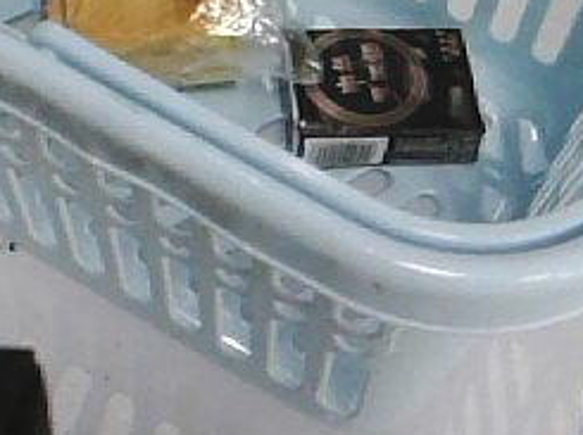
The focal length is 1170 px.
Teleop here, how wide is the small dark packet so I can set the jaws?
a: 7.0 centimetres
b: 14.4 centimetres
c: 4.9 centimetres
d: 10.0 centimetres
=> a
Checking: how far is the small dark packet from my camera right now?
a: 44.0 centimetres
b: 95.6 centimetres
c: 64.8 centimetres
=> a
